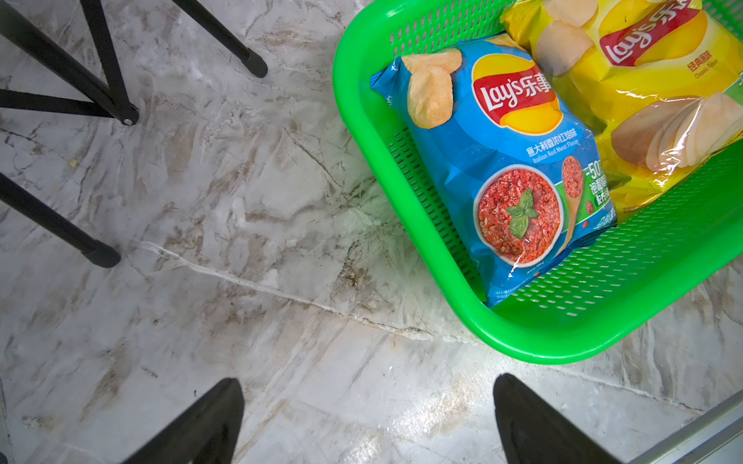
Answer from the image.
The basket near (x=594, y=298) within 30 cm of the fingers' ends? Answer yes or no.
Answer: yes
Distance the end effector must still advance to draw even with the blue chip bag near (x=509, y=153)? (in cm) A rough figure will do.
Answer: approx. 13 cm
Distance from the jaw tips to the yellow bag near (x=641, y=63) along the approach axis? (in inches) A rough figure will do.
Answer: approx. 7 in
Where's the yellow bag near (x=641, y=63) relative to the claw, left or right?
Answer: right
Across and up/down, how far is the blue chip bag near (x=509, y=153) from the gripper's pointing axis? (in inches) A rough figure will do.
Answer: 4 in to the right / 2 in up
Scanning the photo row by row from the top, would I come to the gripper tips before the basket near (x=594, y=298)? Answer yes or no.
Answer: no
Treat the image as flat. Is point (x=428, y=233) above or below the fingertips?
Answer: above
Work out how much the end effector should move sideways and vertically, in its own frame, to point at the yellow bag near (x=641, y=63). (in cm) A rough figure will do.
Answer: 21 cm to the right / 11 cm up
